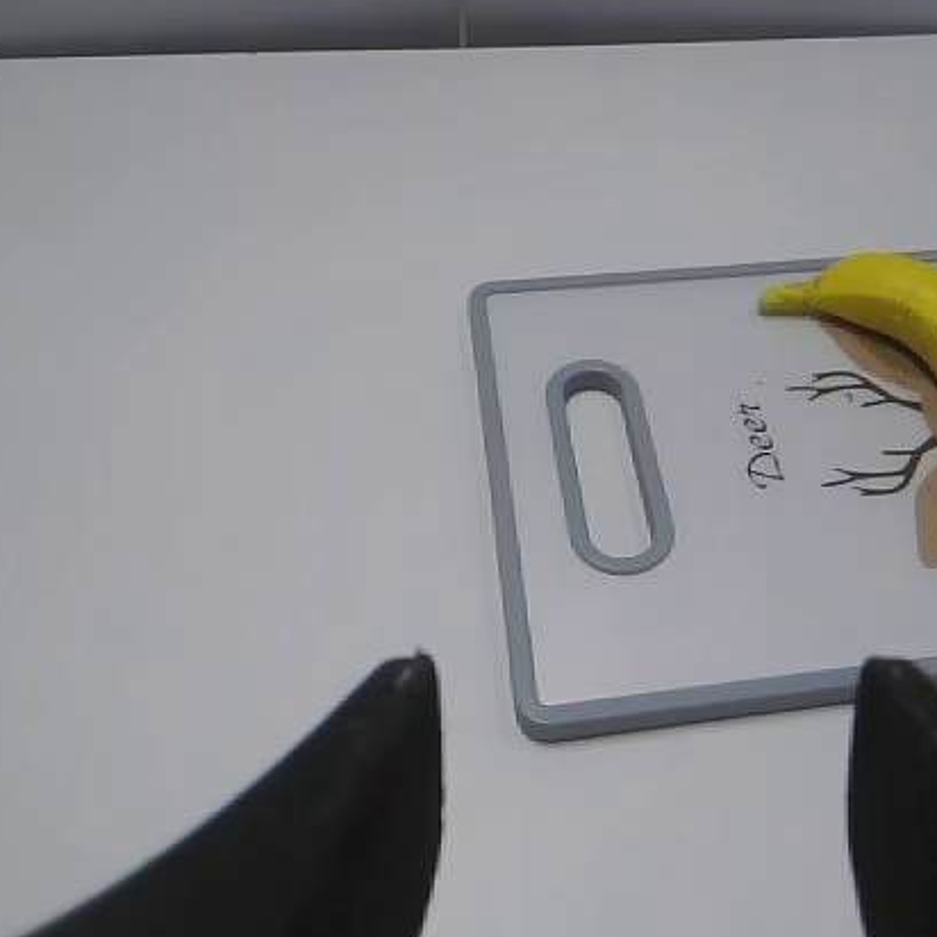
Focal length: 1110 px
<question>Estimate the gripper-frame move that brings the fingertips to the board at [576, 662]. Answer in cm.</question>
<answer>2.1 cm to the left, 13.5 cm down and 23.8 cm forward.</answer>
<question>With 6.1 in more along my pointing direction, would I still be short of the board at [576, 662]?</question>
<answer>Yep.</answer>
